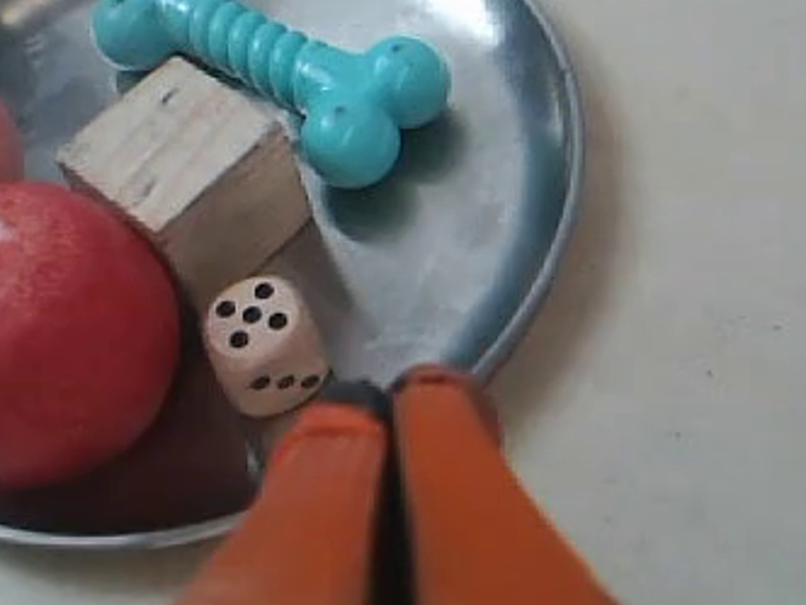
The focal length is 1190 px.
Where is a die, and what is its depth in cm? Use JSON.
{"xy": [263, 341], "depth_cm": 32.4}
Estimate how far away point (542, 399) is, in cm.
33.2
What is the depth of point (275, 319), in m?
0.332
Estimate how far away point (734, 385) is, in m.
0.325
